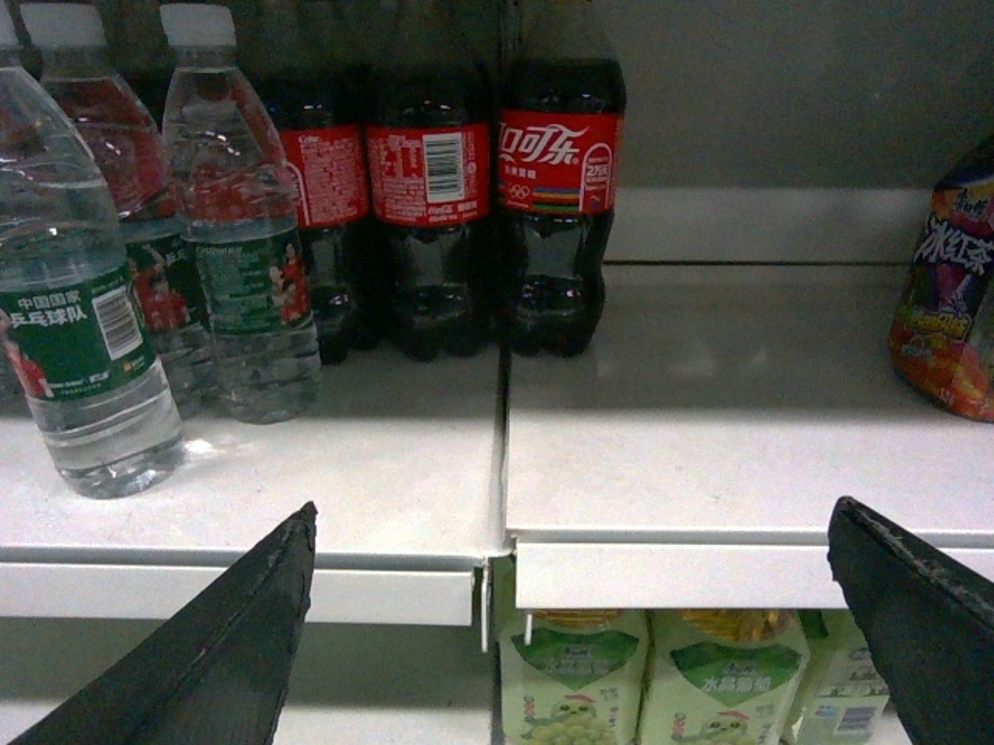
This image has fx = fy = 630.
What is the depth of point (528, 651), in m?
0.395
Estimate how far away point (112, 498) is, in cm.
31.1
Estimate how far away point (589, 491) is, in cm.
31.0
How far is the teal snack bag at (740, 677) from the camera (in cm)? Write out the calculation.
True size ~ 9.9 cm
Endpoints: (648, 677), (800, 677)
Size in the image = 800 - 648 = 152 px
Depth = focal length * true size / size in the image = 630 * 9.9 / 152 = 41.0 cm
